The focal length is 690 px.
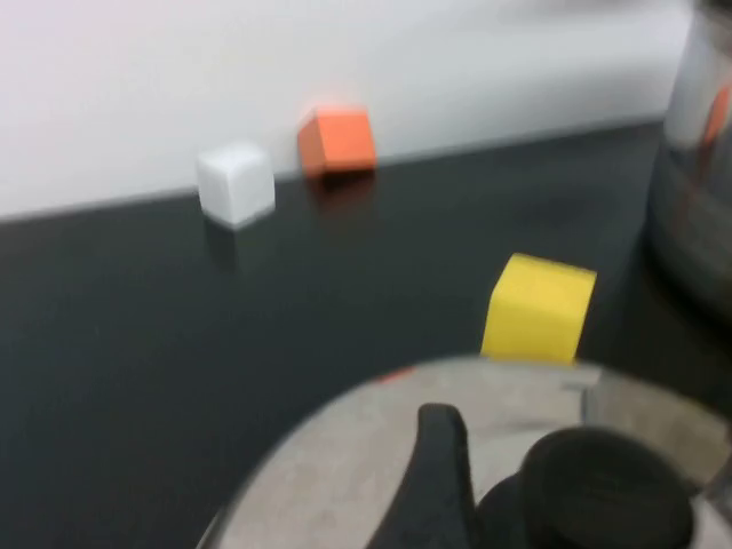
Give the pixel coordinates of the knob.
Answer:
(606, 493)

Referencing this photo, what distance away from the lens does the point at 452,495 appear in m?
0.083

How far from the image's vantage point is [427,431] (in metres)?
0.101
